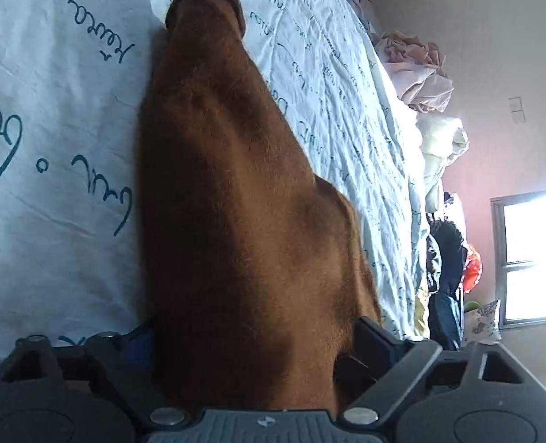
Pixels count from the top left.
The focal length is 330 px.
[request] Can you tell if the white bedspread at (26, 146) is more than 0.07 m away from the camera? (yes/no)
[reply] Yes.
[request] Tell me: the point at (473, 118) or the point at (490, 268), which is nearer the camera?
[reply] The point at (473, 118).
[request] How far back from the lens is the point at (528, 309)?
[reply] Roughly 1.99 m.
